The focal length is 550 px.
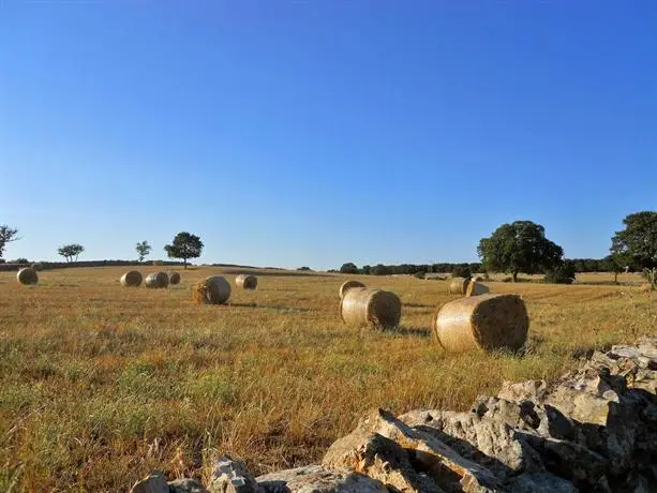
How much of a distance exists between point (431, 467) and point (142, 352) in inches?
288

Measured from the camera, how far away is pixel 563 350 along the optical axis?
35.2 ft

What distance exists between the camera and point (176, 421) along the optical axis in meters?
5.03

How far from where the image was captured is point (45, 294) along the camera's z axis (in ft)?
82.5

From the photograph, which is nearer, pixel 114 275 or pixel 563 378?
pixel 563 378

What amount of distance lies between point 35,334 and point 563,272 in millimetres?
64563

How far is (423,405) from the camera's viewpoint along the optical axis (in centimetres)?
605

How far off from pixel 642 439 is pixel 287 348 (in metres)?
6.16

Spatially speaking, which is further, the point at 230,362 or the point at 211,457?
the point at 230,362

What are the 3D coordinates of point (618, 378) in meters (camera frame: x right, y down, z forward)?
(2.75, 1.25, 5.20)

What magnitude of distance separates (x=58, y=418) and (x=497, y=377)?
5615 mm

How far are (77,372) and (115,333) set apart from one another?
13.6 ft

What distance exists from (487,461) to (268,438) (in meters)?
2.15

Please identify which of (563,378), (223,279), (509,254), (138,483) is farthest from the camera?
(509,254)

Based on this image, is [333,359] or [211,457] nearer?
[211,457]

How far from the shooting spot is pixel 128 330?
11.8 metres

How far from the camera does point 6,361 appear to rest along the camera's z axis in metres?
7.73

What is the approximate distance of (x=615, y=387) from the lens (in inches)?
198

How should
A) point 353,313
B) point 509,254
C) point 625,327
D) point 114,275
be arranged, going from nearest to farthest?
1. point 625,327
2. point 353,313
3. point 114,275
4. point 509,254

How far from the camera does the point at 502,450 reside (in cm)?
347

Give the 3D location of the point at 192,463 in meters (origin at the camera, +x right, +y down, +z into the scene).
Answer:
(-1.05, 1.68, 4.25)

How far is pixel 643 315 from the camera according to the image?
669 inches

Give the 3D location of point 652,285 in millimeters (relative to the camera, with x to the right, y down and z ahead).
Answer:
(16668, 2015, 28328)
